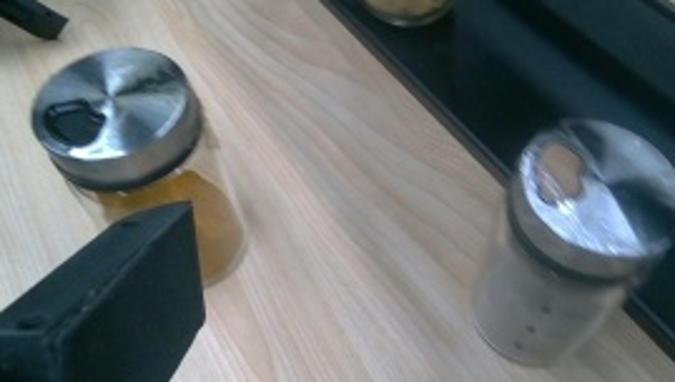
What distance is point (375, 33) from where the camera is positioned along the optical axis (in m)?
0.354

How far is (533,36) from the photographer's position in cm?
34.9

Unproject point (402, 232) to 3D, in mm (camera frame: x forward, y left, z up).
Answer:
(271, -33, -20)

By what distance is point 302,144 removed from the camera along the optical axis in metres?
0.308

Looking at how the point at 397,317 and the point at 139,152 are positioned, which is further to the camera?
the point at 397,317

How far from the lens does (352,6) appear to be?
1.222ft

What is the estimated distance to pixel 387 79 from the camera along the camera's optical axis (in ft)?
1.120

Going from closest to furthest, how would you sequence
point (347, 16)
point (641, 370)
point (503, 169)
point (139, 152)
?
point (139, 152)
point (641, 370)
point (503, 169)
point (347, 16)

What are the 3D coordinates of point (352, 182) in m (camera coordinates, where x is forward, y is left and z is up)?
(0.290, -0.009, 0.005)

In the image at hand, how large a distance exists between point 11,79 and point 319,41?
0.632 feet

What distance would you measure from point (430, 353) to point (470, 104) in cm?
15.1

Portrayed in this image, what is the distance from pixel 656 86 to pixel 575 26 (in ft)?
0.228

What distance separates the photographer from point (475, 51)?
0.342m

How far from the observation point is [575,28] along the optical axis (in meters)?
0.353

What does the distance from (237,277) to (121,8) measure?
233mm

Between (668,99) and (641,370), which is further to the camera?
(668,99)

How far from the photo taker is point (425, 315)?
245 mm
